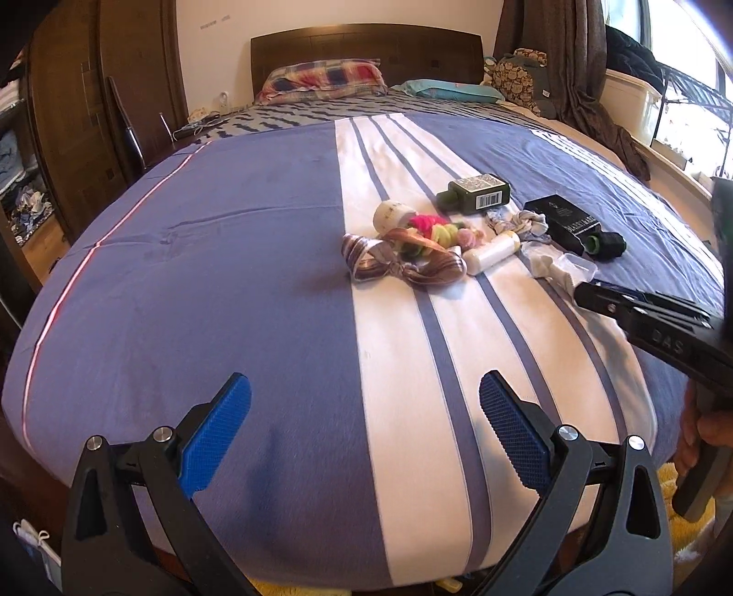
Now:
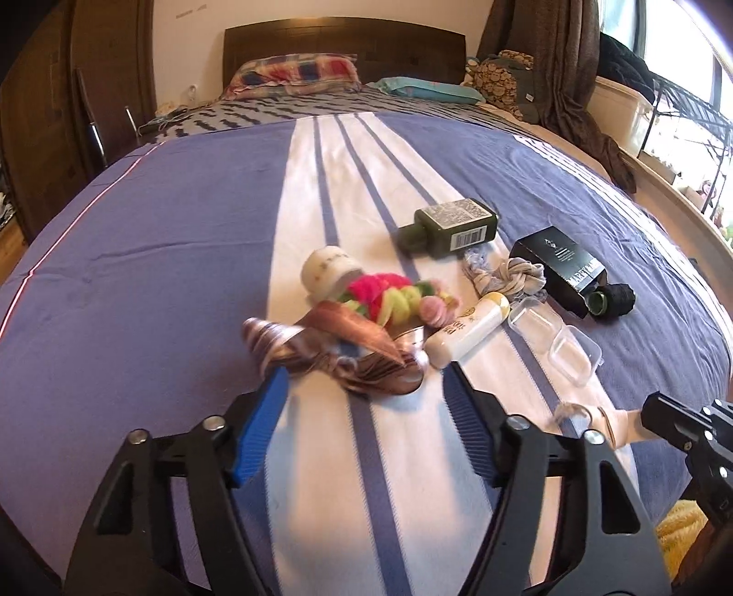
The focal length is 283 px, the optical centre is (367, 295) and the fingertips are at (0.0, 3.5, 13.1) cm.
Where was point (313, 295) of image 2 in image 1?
[383, 230]
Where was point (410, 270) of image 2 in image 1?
[448, 222]
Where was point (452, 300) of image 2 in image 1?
[479, 233]
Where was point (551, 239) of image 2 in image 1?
[554, 202]
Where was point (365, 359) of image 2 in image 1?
[422, 267]
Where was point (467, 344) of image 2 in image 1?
[491, 260]
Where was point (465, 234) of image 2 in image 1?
[486, 196]
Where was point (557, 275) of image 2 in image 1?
[558, 225]
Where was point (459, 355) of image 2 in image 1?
[485, 266]
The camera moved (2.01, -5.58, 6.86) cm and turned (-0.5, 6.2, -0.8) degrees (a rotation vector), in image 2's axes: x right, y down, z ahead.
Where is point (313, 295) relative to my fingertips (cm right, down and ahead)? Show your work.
In image 1: (383, 230)
Lens distortion: small
Without the rotation = (383, 230) rotated by (0.5, -6.2, 0.8) degrees = (353, 227)
Shift in y = 227 - 295 = -68 px
Pixels from centre = 227 - 295 = -68 px
Depth = (focal length · move down - pixels from centre · move ahead) / shift = (283 · (-5.58) - (-68) · 6.86) / (-68) = (-1579.14 - (-466.48)) / (-68) = -1112.66 / (-68) = 16.4 cm
Right of the camera = (x - centre x) · depth / focal length = (313 - 367) · 16.4 / 283 = -3.1 cm
Down from the camera = (y - centre y) · depth / focal length = (295 - 295) · 16.4 / 283 = 0.0 cm
Offset = (right, down, depth) - fingertips = (-3.1, 0.0, 16.4) - (0.0, 3.5, 13.1) = (-3.1, -3.5, 3.3) cm
Between the fingers? no
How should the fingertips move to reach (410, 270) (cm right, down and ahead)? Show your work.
In image 1: (448, 222)
Lens distortion: too large to triangulate
Estimated depth ≈ 20.3 cm
Right of the camera = (x - centre x) · depth / focal length = (410 - 367) · 20.3 / 283 = 3.1 cm
Down from the camera = (y - centre y) · depth / focal length = (270 - 295) · 20.3 / 283 = -1.8 cm
Offset = (right, down, depth) - fingertips = (3.1, -1.8, 20.3) - (0.0, 3.5, 13.1) = (3.1, -5.3, 7.2) cm
Between the fingers? no
